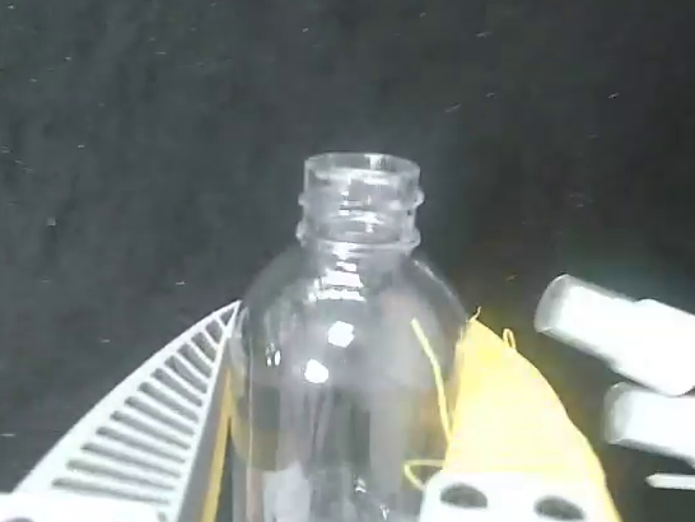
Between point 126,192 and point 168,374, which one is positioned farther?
point 126,192

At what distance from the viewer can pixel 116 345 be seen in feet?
0.609

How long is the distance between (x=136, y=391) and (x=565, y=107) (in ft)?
0.465

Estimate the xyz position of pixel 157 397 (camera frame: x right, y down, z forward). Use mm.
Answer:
(-33, 23, 99)

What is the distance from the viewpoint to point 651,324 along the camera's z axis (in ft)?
0.533

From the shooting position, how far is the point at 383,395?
0.326ft

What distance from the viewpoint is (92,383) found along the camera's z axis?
0.614ft

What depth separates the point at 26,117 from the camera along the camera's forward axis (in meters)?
0.180

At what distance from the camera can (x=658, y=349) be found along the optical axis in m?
0.163

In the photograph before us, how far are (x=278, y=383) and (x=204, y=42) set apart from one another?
0.393 ft

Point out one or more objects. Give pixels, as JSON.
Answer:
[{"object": "clear bottle", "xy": [358, 259]}]

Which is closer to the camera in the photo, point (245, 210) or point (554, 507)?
point (554, 507)

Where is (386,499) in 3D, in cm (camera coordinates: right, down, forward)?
(0.7, 4.1, 10.2)

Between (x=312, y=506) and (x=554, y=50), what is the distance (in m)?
0.142

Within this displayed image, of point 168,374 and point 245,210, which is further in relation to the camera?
point 245,210

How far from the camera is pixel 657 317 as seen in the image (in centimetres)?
16.2

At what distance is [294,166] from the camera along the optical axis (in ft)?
0.583
